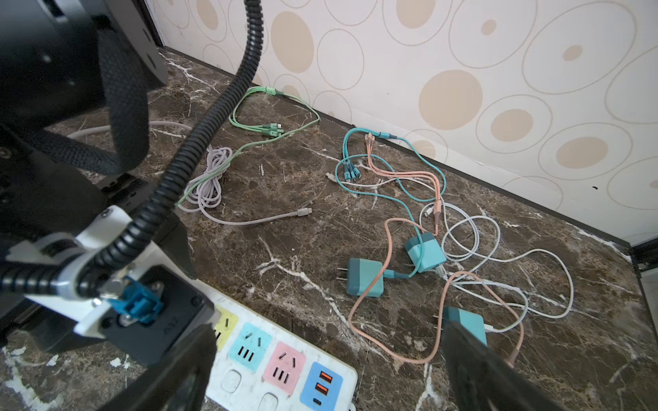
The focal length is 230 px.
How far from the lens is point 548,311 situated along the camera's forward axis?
1.067ft

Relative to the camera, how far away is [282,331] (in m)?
0.253

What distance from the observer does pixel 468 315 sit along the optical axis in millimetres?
285

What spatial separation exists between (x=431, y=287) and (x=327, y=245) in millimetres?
159

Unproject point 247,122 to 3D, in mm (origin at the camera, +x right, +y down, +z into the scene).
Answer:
(-170, -158, 481)

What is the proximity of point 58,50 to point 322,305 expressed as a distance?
0.294 meters

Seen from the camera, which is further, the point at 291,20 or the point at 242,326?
the point at 291,20

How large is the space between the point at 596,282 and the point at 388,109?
1.434ft

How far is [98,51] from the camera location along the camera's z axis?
0.298 ft

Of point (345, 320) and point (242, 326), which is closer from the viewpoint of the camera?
point (242, 326)

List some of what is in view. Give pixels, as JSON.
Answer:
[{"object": "loose teal plug", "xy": [464, 320]}]

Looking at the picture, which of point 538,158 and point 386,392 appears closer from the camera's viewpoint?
point 386,392

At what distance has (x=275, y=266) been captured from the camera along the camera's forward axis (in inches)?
12.66

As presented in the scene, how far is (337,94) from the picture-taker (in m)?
0.515

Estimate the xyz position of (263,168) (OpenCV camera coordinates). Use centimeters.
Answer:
(-11.9, -5.8, 41.6)

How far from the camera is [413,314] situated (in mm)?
305

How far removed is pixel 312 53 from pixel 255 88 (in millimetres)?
154

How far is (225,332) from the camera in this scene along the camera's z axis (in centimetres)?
24.7
